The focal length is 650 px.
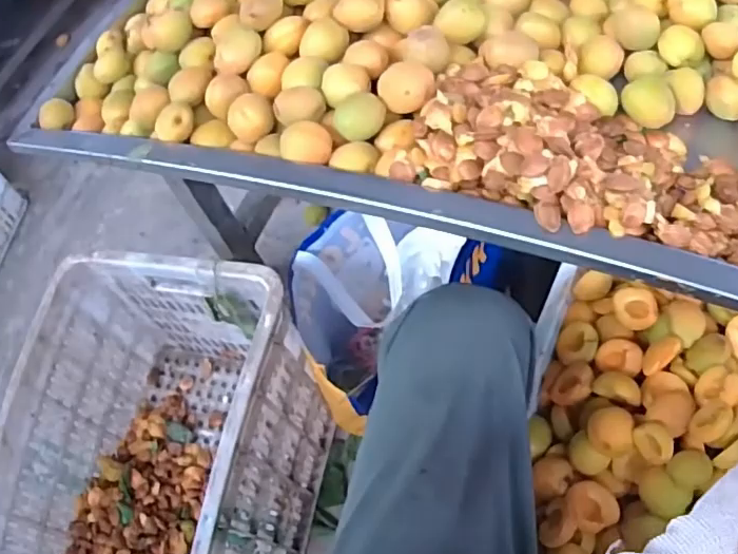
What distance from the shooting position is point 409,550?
0.396m

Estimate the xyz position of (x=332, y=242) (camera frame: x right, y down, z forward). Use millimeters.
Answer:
(-47, -44, 828)

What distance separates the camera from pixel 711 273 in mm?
399

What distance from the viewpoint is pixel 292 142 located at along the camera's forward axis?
53.9 cm

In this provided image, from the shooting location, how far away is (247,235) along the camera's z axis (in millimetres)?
936

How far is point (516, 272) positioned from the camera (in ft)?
2.718

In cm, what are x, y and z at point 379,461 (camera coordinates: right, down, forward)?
(0.4, 12.1, 42.0)

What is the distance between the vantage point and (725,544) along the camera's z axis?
20.9 centimetres

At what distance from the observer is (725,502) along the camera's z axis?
223 mm

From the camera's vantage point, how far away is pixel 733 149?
0.537 metres

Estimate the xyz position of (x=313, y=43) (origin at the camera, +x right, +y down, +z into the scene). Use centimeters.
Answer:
(-6.4, -22.2, 59.5)

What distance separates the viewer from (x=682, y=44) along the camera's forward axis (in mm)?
513
